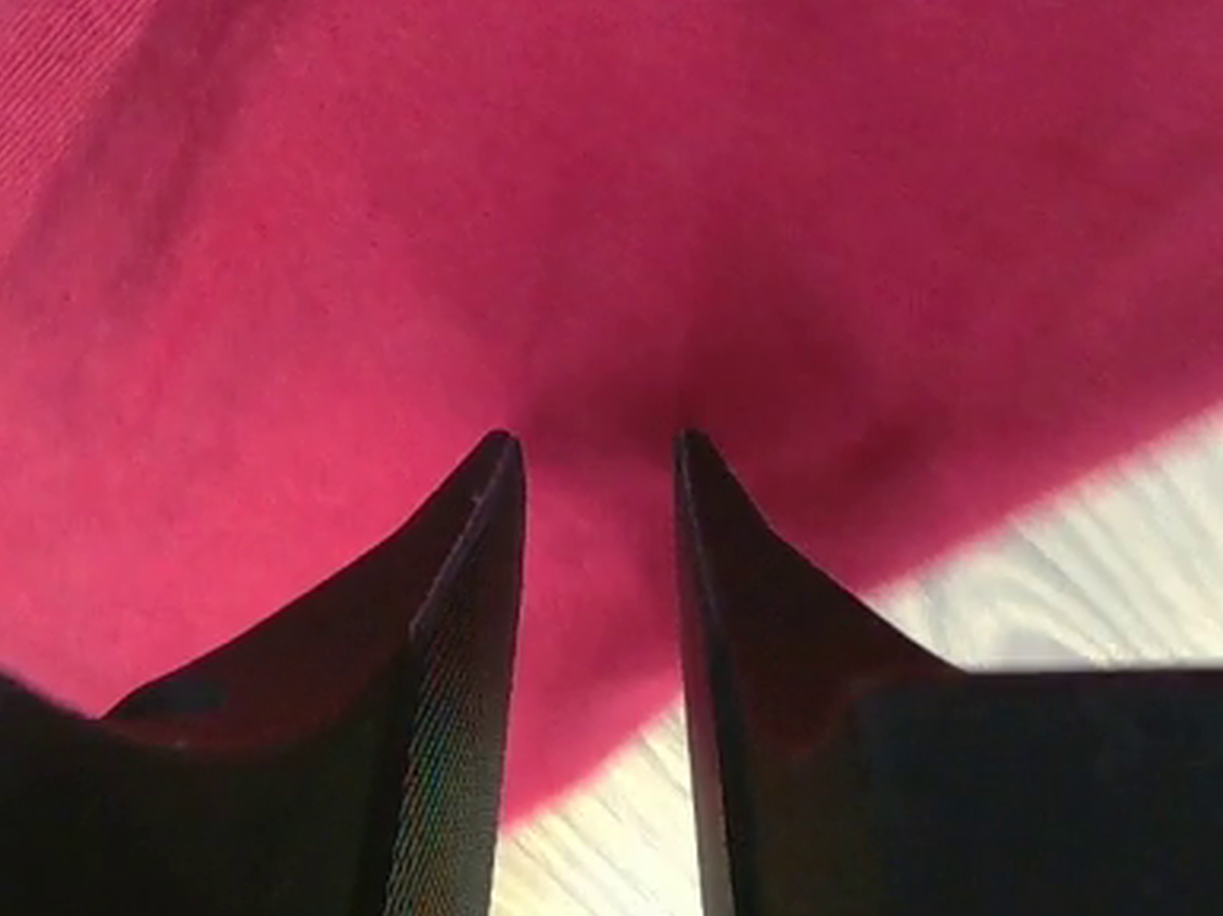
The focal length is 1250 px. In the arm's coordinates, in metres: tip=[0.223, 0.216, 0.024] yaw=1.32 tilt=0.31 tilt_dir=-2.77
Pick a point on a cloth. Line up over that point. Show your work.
Cloth: at (730, 1)
Where the gripper would land: (607, 408)
Gap right in the picture ≈ 0.014 m
Gap up in the picture ≈ 0.054 m
Picture right, in the arm's axes = (cos(yaw), sin(yaw)) = (cos(1.32), sin(1.32)) = (0.248, 0.969)
Picture up, in the arm's axes = (-sin(yaw), cos(yaw)) = (-0.969, 0.248)
Move = gap right * picture right + gap up * picture up = 0.014 * (0.248, 0.969) + 0.054 * (-0.969, 0.248) = (-0.049, 0.027) m
Goal = tip + move = (0.223, 0.216) + (-0.049, 0.027) = (0.174, 0.243) m
Distance to move = sqrt((-0.049)^2 + 0.027^2) = 0.056 m
Lined up before moving (within 0.02 m)? 0.056 >= 0.02, so no
